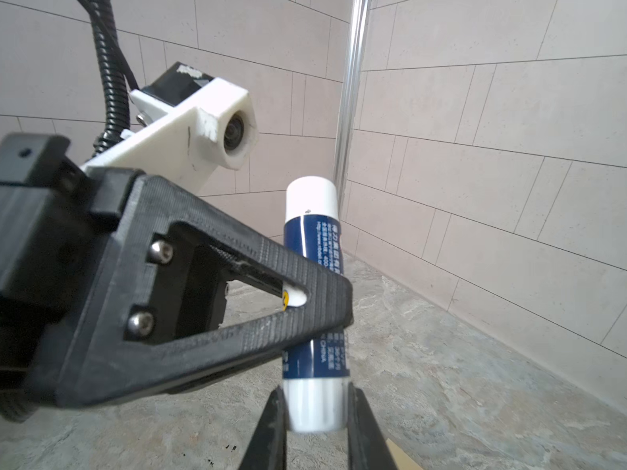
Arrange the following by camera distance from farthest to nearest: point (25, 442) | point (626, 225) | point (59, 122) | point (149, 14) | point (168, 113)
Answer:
point (149, 14) → point (59, 122) → point (626, 225) → point (25, 442) → point (168, 113)

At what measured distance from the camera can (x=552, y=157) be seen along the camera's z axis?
0.45 metres

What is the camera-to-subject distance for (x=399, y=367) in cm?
43.4

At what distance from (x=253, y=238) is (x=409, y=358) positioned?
1.489 ft

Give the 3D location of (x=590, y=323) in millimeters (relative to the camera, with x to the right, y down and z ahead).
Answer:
(465, 139, 431)

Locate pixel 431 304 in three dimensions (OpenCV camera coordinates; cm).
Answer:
(27.5, 15.3, 60.7)

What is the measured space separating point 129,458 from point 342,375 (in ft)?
1.14

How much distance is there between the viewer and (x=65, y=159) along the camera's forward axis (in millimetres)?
85

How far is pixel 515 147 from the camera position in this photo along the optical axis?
0.49 metres

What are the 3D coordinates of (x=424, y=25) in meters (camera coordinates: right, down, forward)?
(0.236, -0.413, 0.593)

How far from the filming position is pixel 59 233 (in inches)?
2.84

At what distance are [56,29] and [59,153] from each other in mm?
532

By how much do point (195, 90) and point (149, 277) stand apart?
96 mm

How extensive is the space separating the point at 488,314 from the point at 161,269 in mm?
647

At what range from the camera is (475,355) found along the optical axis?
47.3cm

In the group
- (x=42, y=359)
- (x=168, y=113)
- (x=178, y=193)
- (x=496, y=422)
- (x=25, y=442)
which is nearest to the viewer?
(x=42, y=359)

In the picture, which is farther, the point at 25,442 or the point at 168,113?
the point at 25,442

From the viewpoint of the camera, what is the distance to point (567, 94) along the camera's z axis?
429mm

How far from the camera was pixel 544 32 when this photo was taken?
444 millimetres

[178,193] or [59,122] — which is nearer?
[178,193]

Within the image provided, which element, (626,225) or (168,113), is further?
(626,225)

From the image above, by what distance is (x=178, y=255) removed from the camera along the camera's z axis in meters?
0.09

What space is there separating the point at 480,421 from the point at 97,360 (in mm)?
467
